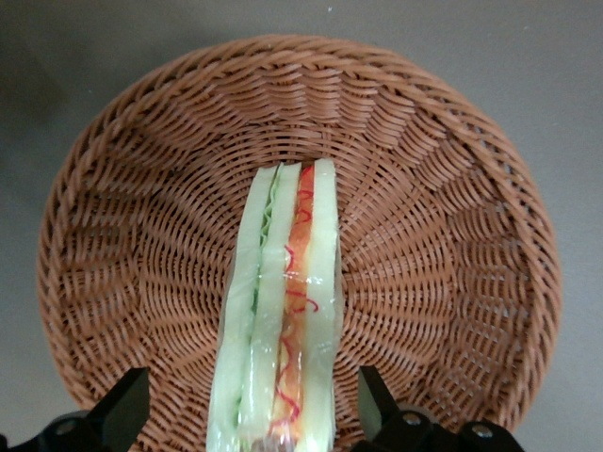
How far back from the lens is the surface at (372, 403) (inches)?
around 4.8 inches

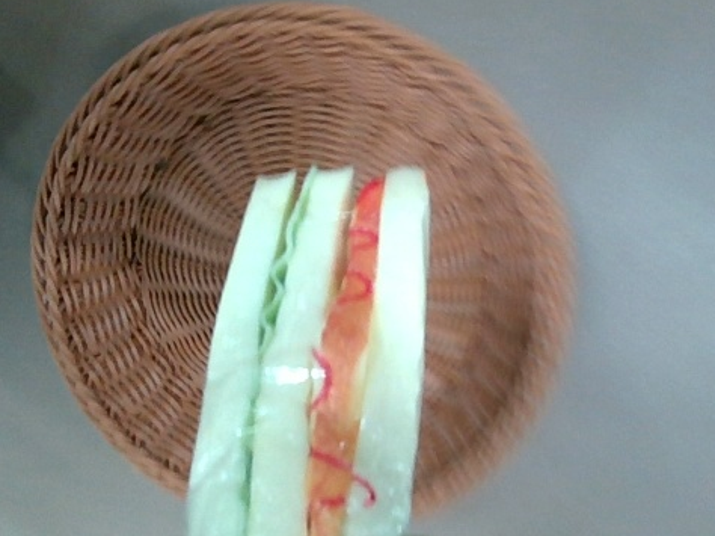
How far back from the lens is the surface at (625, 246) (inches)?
around 13.0 inches

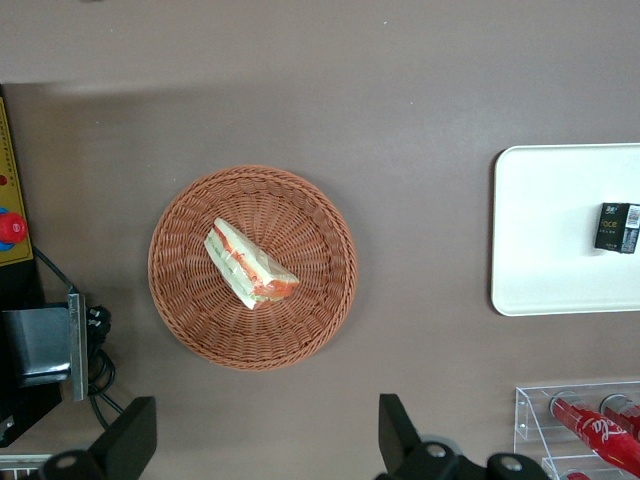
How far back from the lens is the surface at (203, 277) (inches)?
around 22.9 inches

